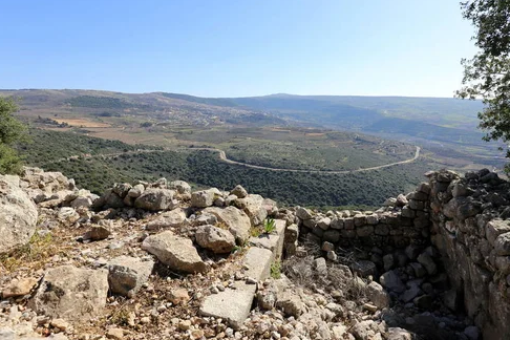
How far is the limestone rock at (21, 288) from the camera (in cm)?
334.1
